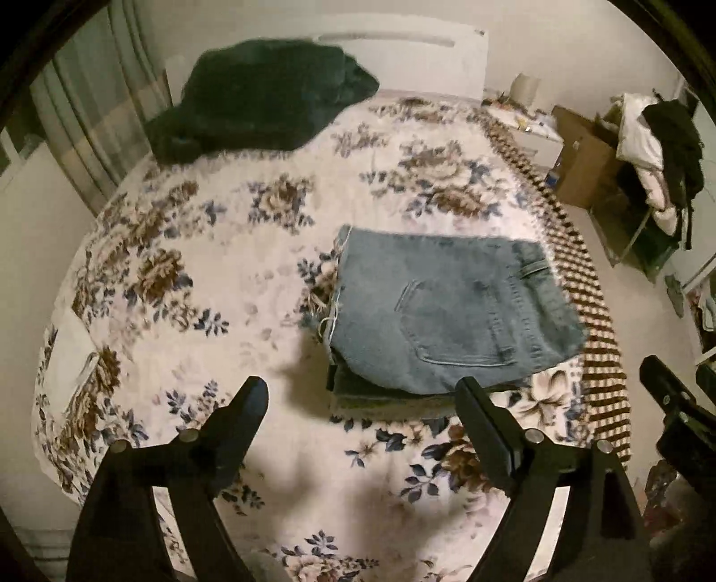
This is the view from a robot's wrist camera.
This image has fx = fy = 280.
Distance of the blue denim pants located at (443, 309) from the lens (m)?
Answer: 0.328 metres
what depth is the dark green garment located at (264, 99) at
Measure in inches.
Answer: 30.3 inches
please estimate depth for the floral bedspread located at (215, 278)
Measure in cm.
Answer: 57.3 centimetres
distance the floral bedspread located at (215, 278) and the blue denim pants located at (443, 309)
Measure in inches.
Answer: 19.9 inches
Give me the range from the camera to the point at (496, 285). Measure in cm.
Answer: 33.9 centimetres
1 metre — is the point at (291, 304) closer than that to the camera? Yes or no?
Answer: Yes
